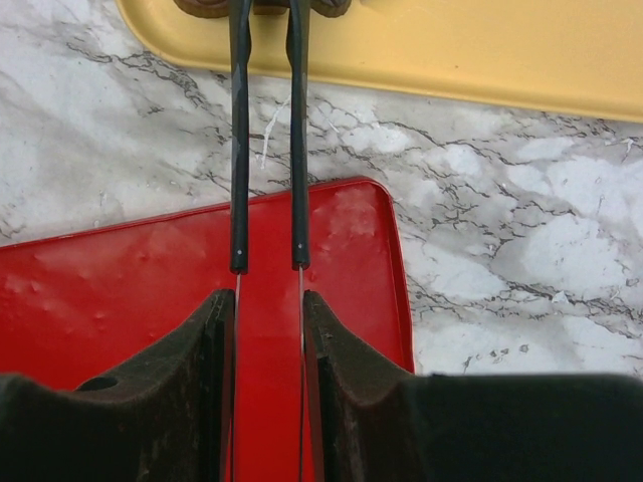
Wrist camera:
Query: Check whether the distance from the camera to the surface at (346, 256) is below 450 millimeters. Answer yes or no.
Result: Yes
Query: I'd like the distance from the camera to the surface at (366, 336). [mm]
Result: 256
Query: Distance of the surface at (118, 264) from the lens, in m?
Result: 0.225
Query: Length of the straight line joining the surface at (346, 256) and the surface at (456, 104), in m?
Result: 0.096
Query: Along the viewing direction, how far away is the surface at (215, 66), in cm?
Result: 19.4
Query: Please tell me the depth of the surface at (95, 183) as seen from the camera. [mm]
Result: 213
